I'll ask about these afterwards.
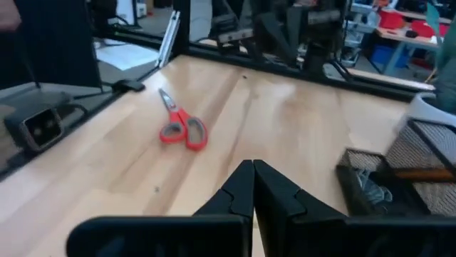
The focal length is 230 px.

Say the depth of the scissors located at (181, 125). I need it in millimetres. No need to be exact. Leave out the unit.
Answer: 353
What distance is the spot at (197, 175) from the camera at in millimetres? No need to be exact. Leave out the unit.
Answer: 297
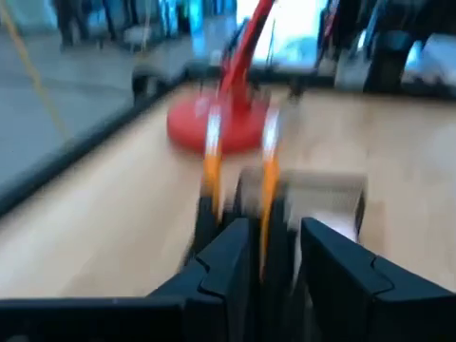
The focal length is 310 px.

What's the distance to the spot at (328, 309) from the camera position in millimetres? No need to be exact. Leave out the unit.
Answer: 78
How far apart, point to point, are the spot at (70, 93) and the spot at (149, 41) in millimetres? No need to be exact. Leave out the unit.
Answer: 1493
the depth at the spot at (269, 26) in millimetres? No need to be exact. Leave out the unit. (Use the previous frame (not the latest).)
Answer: 299
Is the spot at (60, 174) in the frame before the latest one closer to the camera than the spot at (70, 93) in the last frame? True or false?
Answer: true
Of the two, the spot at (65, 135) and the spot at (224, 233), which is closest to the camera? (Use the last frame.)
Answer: spot at (224, 233)
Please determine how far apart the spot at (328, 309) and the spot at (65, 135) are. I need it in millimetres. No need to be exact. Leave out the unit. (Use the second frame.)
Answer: 2563
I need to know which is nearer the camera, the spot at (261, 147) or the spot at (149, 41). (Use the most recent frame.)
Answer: spot at (261, 147)
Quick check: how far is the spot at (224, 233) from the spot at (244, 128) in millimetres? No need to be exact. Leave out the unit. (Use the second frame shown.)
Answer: 314
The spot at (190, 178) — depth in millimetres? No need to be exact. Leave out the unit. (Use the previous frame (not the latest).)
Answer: 291
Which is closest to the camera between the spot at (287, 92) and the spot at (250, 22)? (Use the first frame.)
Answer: spot at (250, 22)
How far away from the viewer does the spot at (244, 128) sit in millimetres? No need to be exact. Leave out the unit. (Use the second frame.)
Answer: 397
